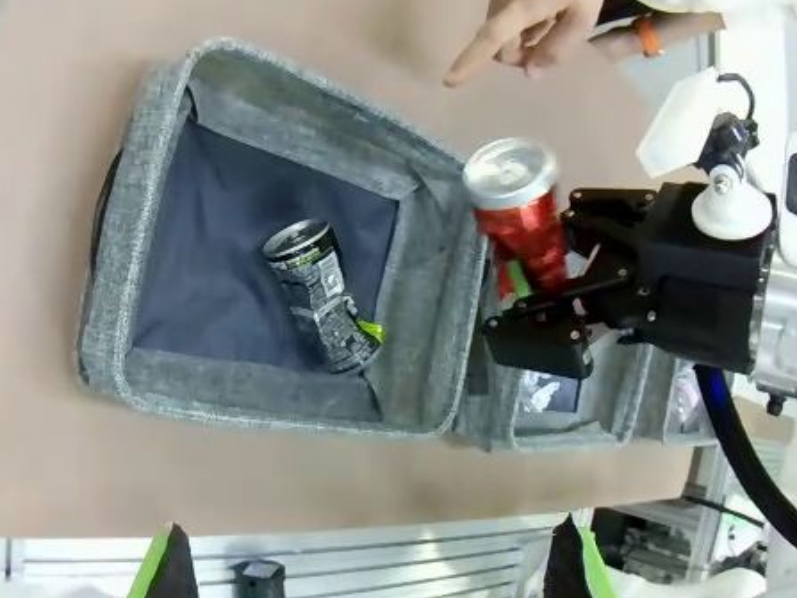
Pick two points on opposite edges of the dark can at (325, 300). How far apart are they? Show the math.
Actual span ≈ 12.2 cm
Edge pixels: (290, 225), (358, 371)
Apparent span = √((358 - 290)² + (371 - 225)²) = 161 px
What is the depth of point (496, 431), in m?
0.578
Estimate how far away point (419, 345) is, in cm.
54.4
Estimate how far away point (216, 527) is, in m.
0.485
